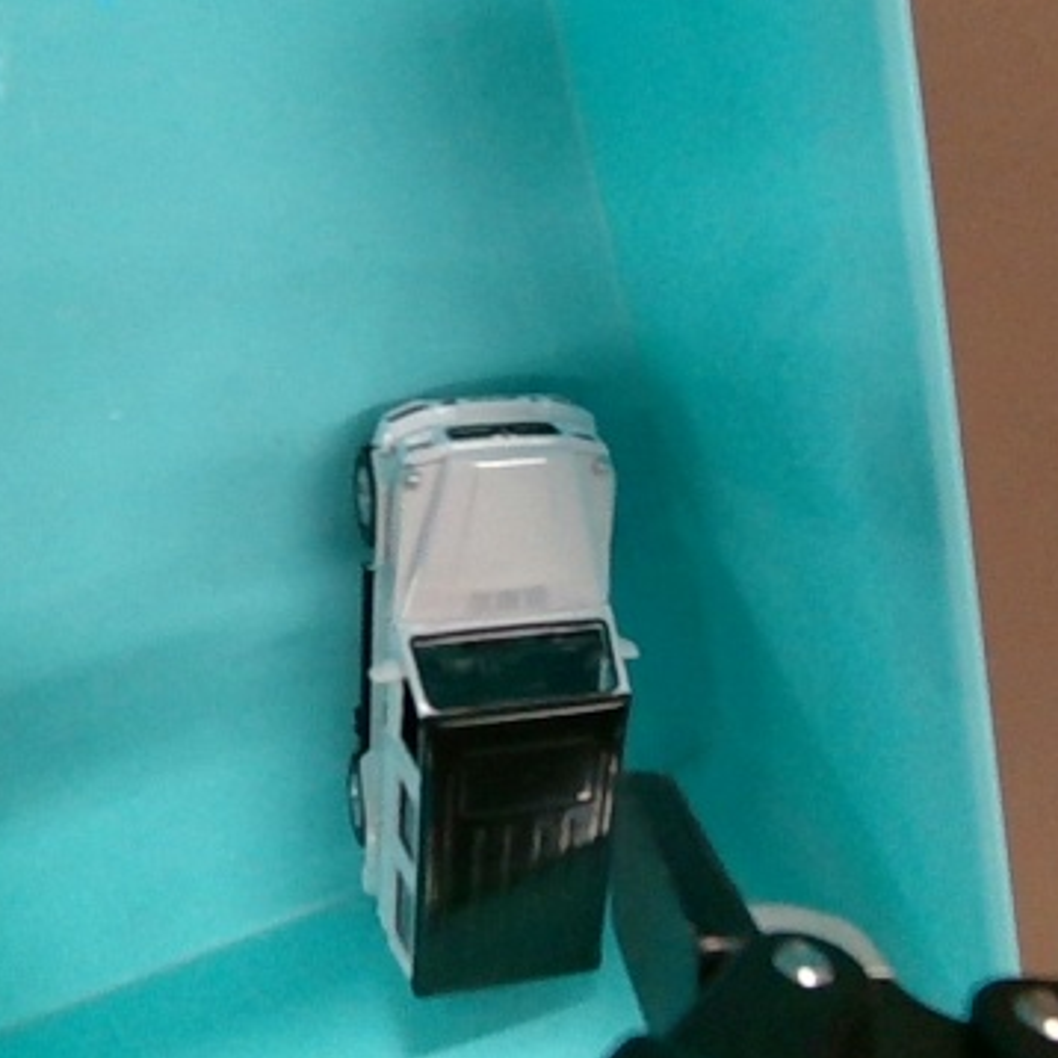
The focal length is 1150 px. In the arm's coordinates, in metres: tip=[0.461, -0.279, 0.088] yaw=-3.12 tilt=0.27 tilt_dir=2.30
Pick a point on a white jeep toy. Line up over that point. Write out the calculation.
White jeep toy: pixel (492, 693)
Spot straight below the gripper: (234, 519)
Offset right in the picture ~ 0.046 m
Offset up in the picture ~ -0.021 m
Picture right, in the arm's axes = (cos(yaw), sin(yaw)) = (cos(-3.12), sin(-3.12)) = (-1.000, -0.022)
Picture up, in the arm's axes = (-sin(yaw), cos(yaw)) = (0.022, -1.000)
Move = offset right * picture right + offset up * picture up = 0.046 * (-1.000, -0.022) + (-0.021) * (0.022, -1.000) = (-0.046, 0.020) m
Goal = tip + move = (0.461, -0.279) + (-0.046, 0.020) = (0.415, -0.259) m
Length of the move = sqrt((-0.046)**2 + 0.020**2) = 0.050 m
Lined up to begin with (within 0.02 m)? 0.050 >= 0.02, so no
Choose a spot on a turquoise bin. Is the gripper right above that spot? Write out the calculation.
Turquoise bin: pixel (66, 87)
Spot straight below the gripper: (234, 519)
Offset right in the picture ~ -0.027 m
Offset up in the picture ~ 0.094 m
Picture right, in the arm's axes = (cos(yaw), sin(yaw)) = (cos(-3.12), sin(-3.12)) = (-1.000, -0.022)
Picture up, in the arm's axes = (-sin(yaw), cos(yaw)) = (0.022, -1.000)
Move = offset right * picture right + offset up * picture up = -0.027 * (-1.000, -0.022) + 0.094 * (0.022, -1.000) = (0.029, -0.093) m
Goal = tip + move = (0.461, -0.279) + (0.029, -0.093) = (0.490, -0.372) m
Length of the move = sqrt(0.029**2 + (-0.093)**2) = 0.097 m
Lined up (within 0.02 m)? 0.097 >= 0.02, so no
